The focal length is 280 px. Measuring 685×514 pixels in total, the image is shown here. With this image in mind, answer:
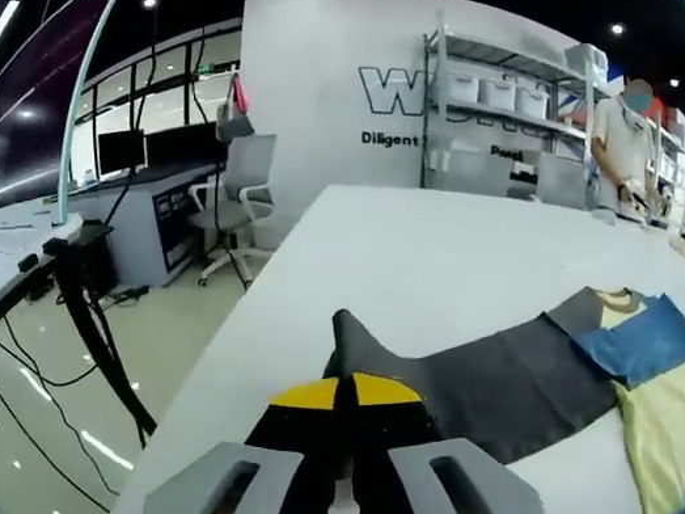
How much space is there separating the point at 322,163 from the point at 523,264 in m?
2.28

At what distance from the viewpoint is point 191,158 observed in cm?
247.1

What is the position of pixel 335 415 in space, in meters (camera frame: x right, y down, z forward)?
(-0.002, 0.048, 0.076)

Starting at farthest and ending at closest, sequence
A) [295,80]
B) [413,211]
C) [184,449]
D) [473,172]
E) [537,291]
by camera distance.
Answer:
[295,80] → [473,172] → [413,211] → [537,291] → [184,449]

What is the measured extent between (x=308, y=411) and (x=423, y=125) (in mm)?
2636

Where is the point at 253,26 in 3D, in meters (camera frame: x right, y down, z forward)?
(-0.802, -2.094, 1.789)

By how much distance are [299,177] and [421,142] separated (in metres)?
1.18

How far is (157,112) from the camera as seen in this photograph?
2.68m

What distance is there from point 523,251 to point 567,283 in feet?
0.41

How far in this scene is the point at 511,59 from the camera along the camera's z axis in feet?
5.30

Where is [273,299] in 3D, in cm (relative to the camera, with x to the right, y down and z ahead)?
(-7.6, 4.7, 29.5)

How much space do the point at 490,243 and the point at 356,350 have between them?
1.412 ft

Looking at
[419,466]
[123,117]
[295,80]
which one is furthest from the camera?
[123,117]

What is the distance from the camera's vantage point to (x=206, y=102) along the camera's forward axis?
2676mm

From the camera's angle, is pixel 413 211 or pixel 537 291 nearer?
pixel 537 291

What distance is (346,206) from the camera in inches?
26.24

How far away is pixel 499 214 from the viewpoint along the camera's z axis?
2.179 feet

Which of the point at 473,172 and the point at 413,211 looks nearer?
the point at 413,211

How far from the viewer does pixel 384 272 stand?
1.172 feet

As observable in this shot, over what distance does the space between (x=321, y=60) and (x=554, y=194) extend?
227.5 centimetres

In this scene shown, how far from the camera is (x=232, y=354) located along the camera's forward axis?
8.45 inches

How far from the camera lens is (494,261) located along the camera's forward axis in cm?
38.7

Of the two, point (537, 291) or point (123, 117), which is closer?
point (537, 291)
